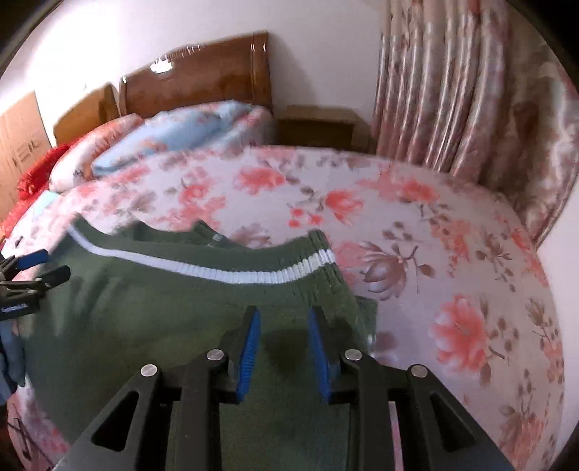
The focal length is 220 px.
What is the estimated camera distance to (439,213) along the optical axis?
238 mm

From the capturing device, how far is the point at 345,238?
216 millimetres

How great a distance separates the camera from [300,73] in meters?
1.143

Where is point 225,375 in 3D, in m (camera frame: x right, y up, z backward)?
(-0.021, -0.043, -0.067)

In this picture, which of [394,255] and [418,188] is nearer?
[394,255]

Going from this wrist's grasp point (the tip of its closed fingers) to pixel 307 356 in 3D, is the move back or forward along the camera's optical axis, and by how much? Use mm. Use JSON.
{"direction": "back", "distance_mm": 20}

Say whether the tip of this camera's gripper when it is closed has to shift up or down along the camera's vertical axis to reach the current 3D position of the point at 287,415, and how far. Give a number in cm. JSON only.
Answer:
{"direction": "down", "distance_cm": 4.4}

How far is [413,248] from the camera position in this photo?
20.4cm

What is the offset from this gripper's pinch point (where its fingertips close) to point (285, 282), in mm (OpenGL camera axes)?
(-1, 17, -22)

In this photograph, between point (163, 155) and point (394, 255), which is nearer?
point (394, 255)

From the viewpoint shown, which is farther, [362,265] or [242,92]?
[242,92]

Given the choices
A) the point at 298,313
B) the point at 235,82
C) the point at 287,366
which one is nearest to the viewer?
the point at 287,366

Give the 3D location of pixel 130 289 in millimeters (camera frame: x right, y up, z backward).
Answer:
(-123, -29, -144)

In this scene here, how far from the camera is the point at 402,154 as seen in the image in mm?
725

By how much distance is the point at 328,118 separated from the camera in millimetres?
1121

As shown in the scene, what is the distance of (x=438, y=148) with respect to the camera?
0.377 m

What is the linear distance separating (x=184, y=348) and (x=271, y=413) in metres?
0.066

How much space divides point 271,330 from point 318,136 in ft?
4.313

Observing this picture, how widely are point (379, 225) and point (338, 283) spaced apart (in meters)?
0.125

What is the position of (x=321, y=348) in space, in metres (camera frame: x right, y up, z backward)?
(0.014, -0.037, -0.081)

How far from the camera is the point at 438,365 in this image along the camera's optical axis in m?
0.129

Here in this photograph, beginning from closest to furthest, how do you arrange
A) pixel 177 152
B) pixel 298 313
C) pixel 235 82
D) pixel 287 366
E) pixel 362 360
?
pixel 362 360
pixel 287 366
pixel 298 313
pixel 177 152
pixel 235 82

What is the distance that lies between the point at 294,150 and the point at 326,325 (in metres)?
0.327

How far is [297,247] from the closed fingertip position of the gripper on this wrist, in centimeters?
5.2

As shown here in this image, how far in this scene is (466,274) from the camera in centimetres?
17.8

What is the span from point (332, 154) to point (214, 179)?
0.631 ft

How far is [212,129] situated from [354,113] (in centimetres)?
91.8
